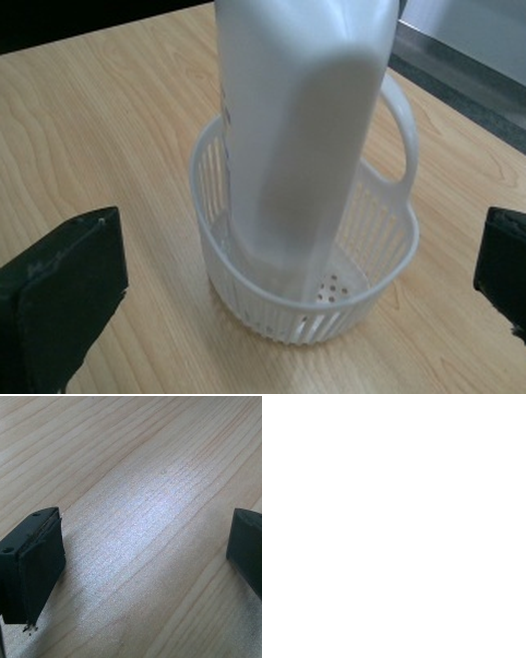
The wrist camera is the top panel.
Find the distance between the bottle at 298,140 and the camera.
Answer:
Around 4.0 inches
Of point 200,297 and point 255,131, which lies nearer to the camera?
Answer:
Point 255,131
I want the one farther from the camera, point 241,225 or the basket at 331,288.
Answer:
The basket at 331,288
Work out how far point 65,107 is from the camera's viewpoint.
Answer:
Around 14.4 inches
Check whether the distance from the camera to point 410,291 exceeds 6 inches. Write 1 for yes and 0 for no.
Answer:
1
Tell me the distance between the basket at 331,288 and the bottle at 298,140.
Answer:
Around 6.7 inches
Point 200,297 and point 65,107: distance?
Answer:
Around 10.1 inches
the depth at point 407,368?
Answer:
Around 8.5 inches
